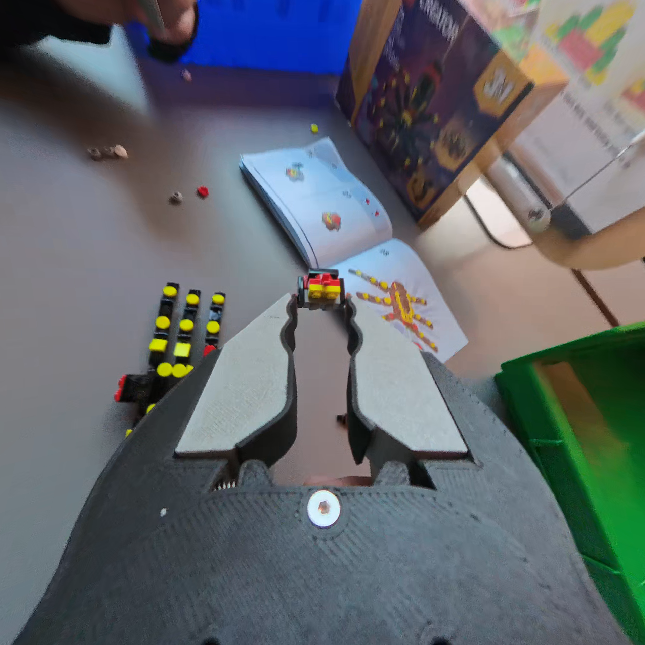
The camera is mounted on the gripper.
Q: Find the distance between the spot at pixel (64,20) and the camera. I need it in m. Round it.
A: 0.21 m
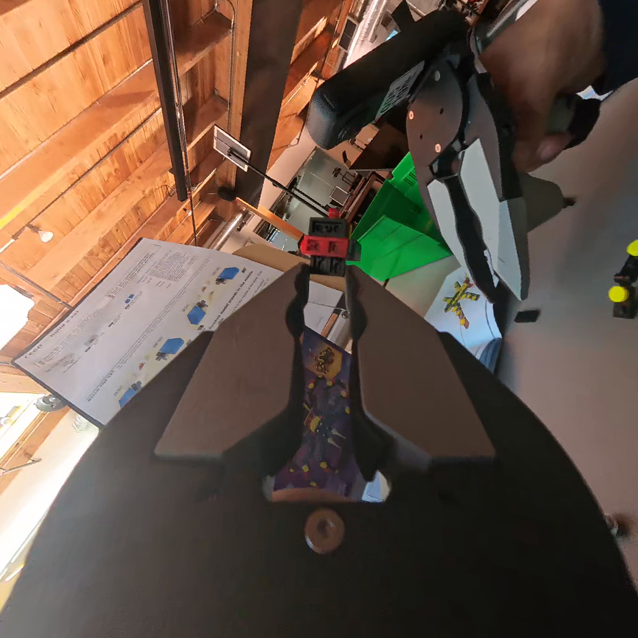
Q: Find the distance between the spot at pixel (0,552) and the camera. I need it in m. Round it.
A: 4.77 m
